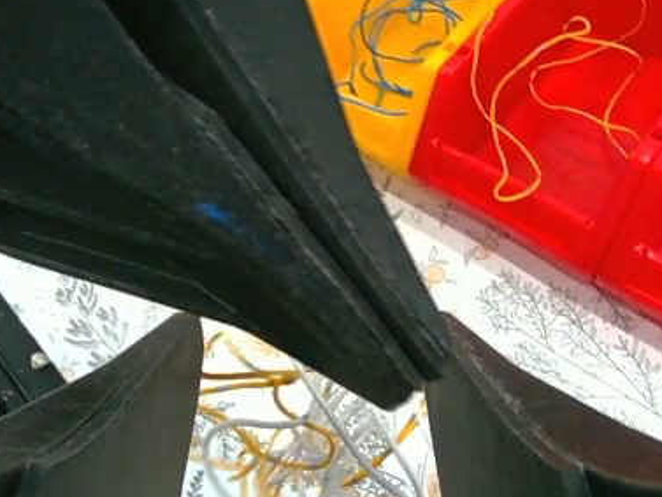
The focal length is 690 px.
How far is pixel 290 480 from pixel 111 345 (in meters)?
0.151

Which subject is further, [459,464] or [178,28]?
[459,464]

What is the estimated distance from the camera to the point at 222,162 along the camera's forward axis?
0.257 feet

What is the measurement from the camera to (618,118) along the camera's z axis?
1.369ft

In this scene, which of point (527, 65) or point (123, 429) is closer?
point (123, 429)

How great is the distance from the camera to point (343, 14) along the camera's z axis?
0.461 m

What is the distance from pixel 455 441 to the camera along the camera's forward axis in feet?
0.374

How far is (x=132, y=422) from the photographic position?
0.309ft

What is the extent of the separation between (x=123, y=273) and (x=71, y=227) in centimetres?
1.1

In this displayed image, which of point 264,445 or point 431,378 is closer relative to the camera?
point 431,378

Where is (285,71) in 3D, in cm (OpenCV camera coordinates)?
(-0.5, -2.1, 8.0)

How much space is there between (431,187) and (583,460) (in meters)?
0.333

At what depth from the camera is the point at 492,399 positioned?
9.5 centimetres

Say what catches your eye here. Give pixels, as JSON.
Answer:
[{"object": "cables", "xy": [306, 466]}]

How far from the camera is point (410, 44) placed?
48.9cm

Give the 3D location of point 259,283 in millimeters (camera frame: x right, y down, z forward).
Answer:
(-10, 5, 95)

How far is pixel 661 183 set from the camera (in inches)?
12.24

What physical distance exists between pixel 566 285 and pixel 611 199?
0.212 feet
